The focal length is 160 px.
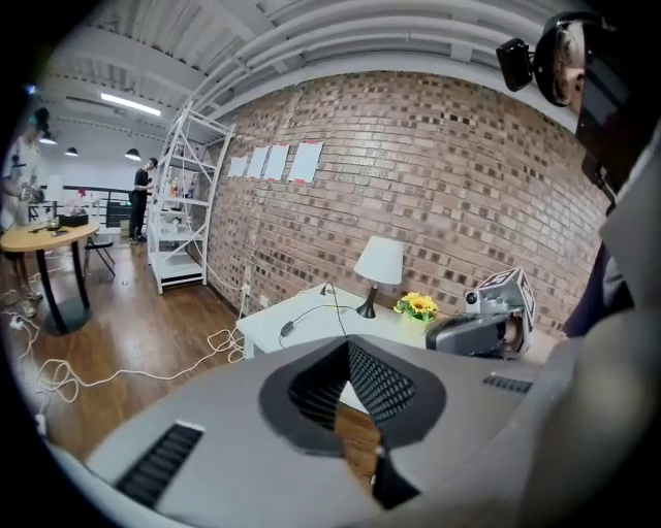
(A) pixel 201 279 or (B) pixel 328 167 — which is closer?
(B) pixel 328 167

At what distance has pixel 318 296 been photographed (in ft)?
2.444

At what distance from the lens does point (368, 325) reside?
0.617m

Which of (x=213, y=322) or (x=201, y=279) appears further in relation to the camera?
(x=201, y=279)

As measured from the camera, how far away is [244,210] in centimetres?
122.1

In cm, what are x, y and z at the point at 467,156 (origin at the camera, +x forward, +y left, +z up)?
(60.5, -67.1, 54.4)

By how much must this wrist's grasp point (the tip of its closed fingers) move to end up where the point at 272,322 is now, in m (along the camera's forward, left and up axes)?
(0.362, 0.237, -0.161)

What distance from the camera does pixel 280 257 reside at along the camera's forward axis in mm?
1085

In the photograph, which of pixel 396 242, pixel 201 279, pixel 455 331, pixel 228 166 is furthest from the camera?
pixel 201 279

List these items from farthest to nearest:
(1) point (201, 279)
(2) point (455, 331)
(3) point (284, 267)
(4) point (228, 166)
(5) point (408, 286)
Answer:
(1) point (201, 279)
(4) point (228, 166)
(3) point (284, 267)
(5) point (408, 286)
(2) point (455, 331)

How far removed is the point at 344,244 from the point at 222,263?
1361mm

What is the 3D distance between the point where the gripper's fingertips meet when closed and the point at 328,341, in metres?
0.020

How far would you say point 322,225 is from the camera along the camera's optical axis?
94.2 centimetres

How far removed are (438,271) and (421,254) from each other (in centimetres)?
12.5

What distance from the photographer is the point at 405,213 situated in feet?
2.500

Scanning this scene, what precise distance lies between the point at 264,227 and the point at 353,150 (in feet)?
2.757

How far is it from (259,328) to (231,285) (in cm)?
125.1

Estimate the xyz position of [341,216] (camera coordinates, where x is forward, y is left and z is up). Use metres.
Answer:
(0.893, 0.000, 0.245)

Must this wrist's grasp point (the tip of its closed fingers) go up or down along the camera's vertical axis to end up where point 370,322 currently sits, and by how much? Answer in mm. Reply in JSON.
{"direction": "down", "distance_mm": 227}

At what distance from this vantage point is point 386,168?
776mm

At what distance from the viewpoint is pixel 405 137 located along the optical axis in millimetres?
718

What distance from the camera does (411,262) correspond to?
767 mm

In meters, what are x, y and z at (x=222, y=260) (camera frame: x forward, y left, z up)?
(1.397, 1.237, -0.026)

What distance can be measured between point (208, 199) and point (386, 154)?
204.0 centimetres

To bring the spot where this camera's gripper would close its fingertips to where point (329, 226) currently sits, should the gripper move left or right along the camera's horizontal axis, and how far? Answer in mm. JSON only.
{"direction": "left", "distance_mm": 76}

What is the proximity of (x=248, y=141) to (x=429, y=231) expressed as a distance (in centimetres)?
176.1
